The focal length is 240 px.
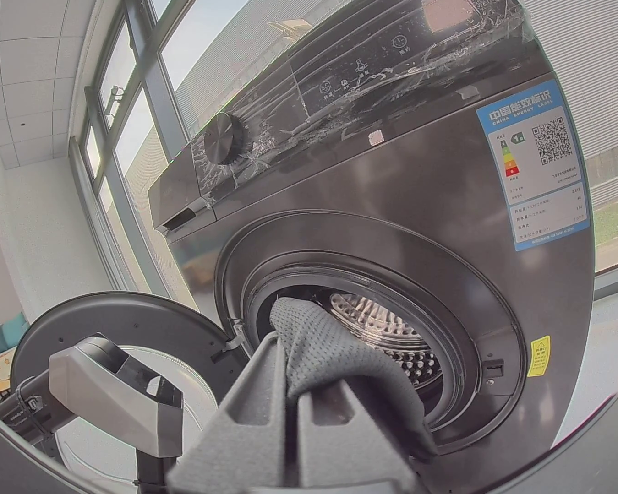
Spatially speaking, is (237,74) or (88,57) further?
(88,57)

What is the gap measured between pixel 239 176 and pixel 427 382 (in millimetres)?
423

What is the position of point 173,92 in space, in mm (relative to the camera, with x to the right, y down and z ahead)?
(-884, -996, 1192)

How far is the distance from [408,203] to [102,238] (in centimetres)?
397.3

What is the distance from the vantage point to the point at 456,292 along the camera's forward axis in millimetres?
201

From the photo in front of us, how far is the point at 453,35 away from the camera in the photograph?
0.108m

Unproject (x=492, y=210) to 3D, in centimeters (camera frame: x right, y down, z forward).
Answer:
(13.9, -2.2, 15.5)

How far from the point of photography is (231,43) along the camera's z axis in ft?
2.876

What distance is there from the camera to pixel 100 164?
214.3 centimetres

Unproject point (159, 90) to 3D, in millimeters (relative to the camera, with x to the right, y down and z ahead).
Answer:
(-951, -980, 1126)

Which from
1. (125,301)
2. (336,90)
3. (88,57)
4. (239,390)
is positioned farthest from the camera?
(88,57)

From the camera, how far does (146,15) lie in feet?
3.172

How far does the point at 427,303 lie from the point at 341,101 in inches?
7.89

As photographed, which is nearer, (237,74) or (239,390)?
(239,390)

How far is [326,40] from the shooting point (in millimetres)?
155

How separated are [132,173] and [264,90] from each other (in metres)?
2.443

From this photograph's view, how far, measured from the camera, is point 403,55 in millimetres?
130

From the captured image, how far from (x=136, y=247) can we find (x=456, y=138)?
285.6cm

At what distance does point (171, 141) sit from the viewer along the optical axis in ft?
3.877

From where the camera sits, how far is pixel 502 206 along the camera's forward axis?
0.150 metres

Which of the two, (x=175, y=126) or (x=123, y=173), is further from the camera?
(x=123, y=173)

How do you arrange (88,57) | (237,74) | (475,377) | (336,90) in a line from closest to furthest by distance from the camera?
(336,90) → (475,377) → (237,74) → (88,57)

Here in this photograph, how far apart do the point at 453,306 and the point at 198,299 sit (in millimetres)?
434
